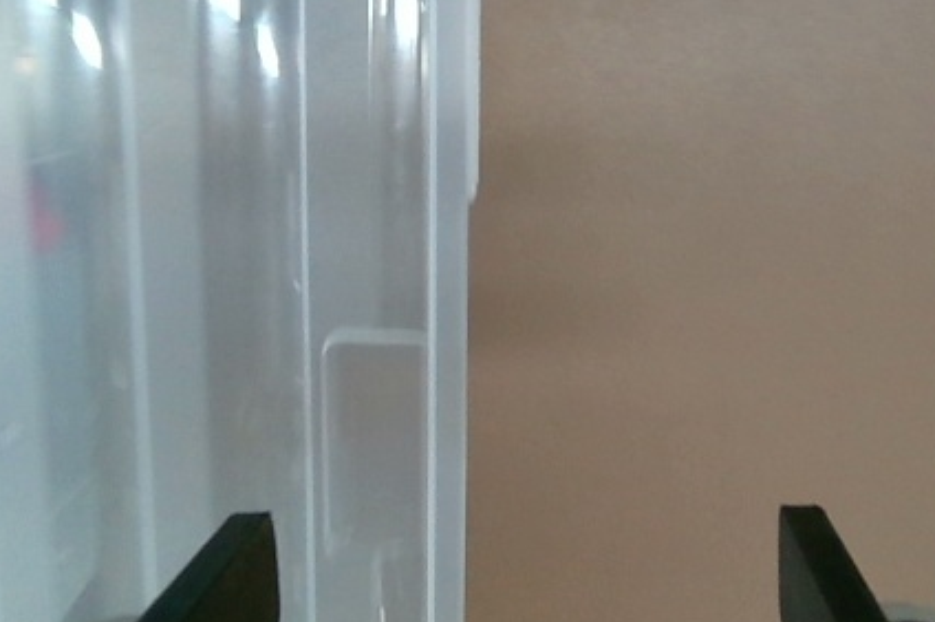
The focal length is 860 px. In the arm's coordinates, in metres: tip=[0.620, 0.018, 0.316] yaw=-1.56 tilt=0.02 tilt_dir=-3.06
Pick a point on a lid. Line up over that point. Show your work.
Lid: pixel (78, 54)
Where the gripper would land: (559, 240)
Offset right in the image ≈ -0.167 m
Offset up in the image ≈ 0.099 m
Image right, in the arm's axes = (cos(yaw), sin(yaw)) = (cos(-1.56), sin(-1.56)) = (0.011, -1.000)
Image up, in the arm's axes = (-sin(yaw), cos(yaw)) = (1.000, 0.011)
Move = offset right × image right + offset up × image up = -0.167 × (0.011, -1.000) + 0.099 × (1.000, 0.011) = (0.097, 0.168) m
Target = tip + move = (0.620, 0.018) + (0.097, 0.168) = (0.717, 0.186) m
Length of the move = √(0.097² + 0.168²) = 0.194 m
Lined up to begin with (within 0.02 m)? 0.194 ≥ 0.02, so no
